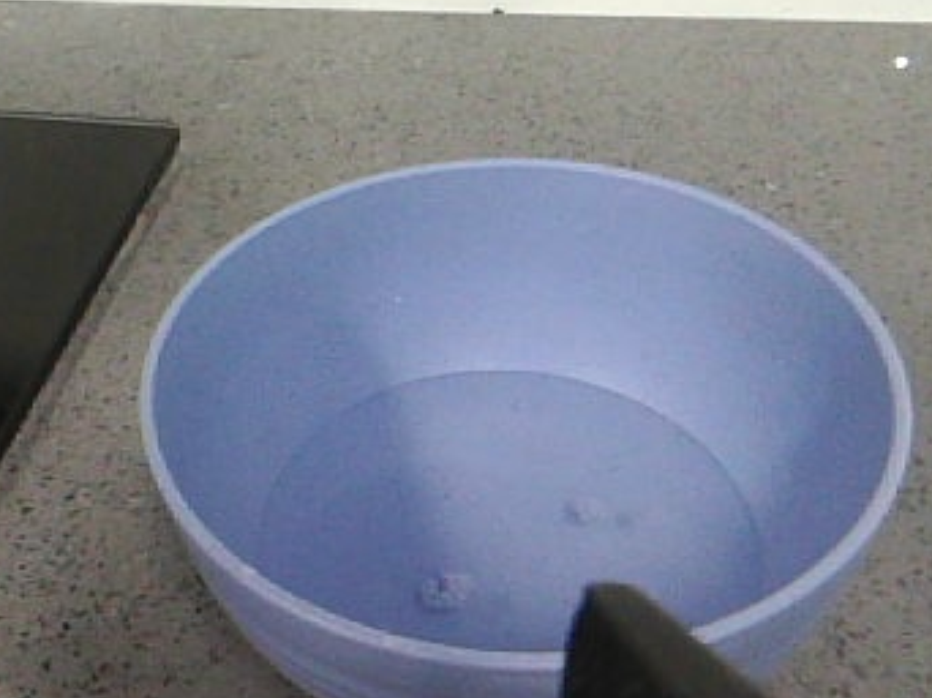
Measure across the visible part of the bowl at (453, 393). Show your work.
Physical size ≈ 14.4 cm
Edges: (199, 570), (868, 304)
Size in the image = √((868 − 199)² + (570 − 304)²) = 720 px
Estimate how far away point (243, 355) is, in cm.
30.6
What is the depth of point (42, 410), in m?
0.376
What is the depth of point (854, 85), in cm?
47.1
